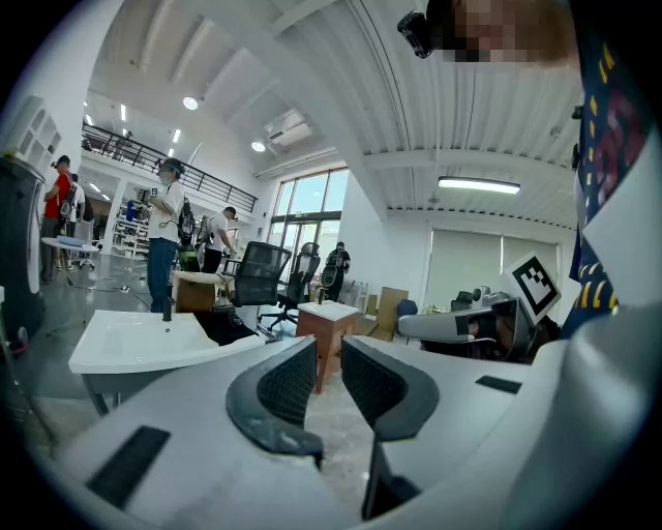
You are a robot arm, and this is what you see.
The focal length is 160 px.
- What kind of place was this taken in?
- It's a big indoor workshop or lab space with a high ceiling and an upper-level railing.
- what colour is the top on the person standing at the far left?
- The top on the person at the far left is red.
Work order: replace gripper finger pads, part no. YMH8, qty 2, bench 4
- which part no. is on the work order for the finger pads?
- Part no. YMH8
- Need to know the nearer one: the bag @ (x=222, y=324) or pixel (x=217, y=200). Answer in a sentence.
- For the bag @ (x=222, y=324) versus pixel (x=217, y=200), closer to the camera is the bag @ (x=222, y=324).
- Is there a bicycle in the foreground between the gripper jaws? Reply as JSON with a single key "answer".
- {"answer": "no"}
